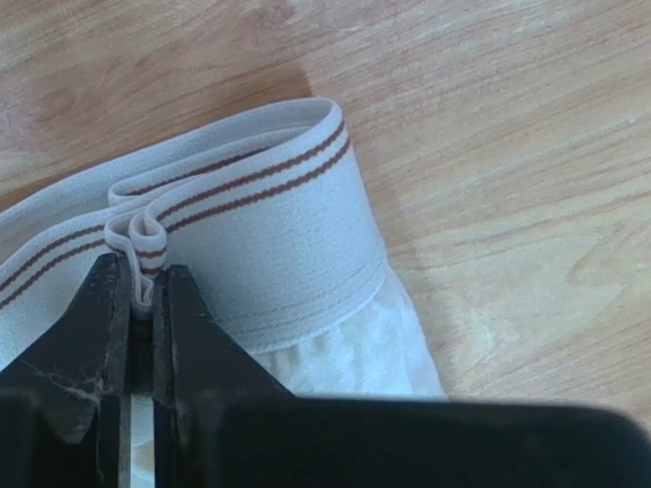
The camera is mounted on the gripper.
Operator: What's the depth to pixel (645, 407)?
Robot: 0.22 meters
Operator: What's the depth to pixel (382, 7)?
Robot: 0.14 meters
Operator: What's the depth to pixel (502, 320)?
Robot: 0.19 meters
Operator: What's the depth to pixel (36, 52)?
Robot: 0.13 meters
Operator: What's the depth to pixel (386, 271)?
Robot: 0.16 meters
Operator: What's the depth to pixel (17, 64)?
Robot: 0.13 meters
